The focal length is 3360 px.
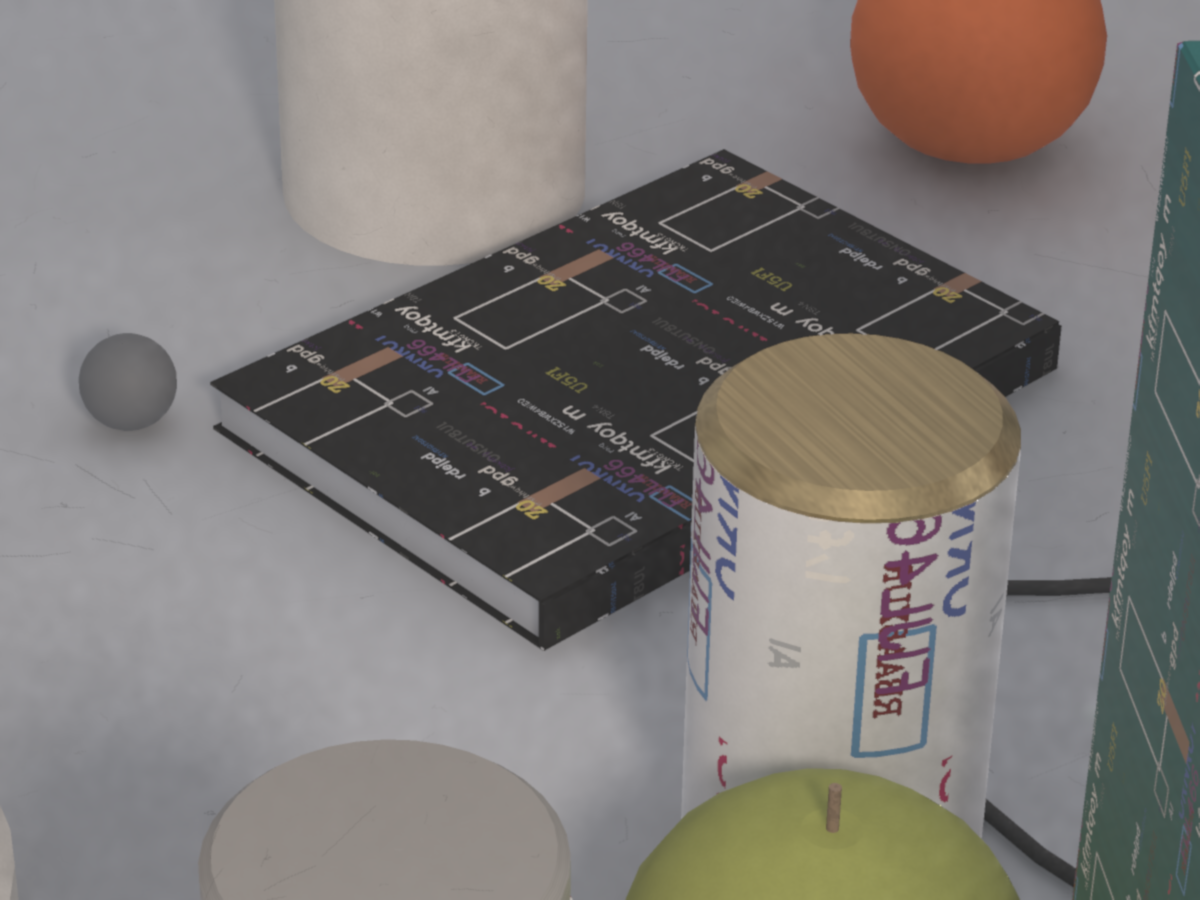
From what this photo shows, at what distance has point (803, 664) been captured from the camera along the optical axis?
26.65 inches

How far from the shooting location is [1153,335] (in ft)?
1.710

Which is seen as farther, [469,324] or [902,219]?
[902,219]

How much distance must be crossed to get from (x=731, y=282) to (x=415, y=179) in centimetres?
9.5

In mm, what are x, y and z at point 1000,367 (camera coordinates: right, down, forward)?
(107, -22, 901)

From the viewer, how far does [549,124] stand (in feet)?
3.132

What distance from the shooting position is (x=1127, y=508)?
1.779 feet

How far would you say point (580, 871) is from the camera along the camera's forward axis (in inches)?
29.36

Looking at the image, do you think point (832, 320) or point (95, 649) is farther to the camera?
point (832, 320)

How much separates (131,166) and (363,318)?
0.440ft

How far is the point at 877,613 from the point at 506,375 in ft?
0.784

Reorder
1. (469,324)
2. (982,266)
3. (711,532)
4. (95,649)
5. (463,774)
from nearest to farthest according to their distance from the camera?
1. (463,774)
2. (711,532)
3. (95,649)
4. (469,324)
5. (982,266)

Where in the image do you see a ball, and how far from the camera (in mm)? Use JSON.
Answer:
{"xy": [127, 382], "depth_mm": 872}

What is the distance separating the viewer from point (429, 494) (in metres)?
0.841

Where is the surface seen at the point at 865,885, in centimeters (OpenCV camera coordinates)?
(5.0, 8.2, 63.0)

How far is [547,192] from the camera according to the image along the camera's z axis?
966 mm

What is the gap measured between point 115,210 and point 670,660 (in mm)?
266

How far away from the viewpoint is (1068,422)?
0.899 m
